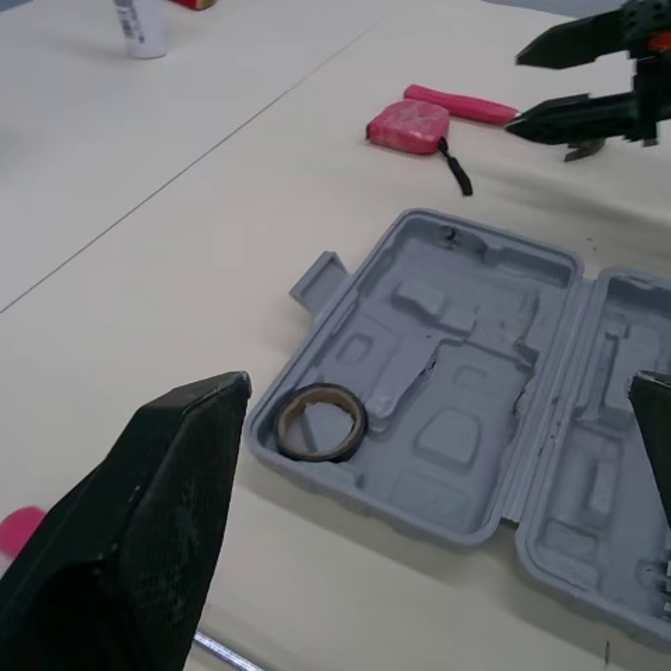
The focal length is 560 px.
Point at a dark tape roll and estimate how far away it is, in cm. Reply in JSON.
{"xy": [333, 394], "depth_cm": 27.0}
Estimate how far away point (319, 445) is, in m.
0.257
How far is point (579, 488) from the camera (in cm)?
24.5
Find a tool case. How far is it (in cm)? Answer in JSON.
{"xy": [489, 359], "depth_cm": 29.7}
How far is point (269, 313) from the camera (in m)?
0.326
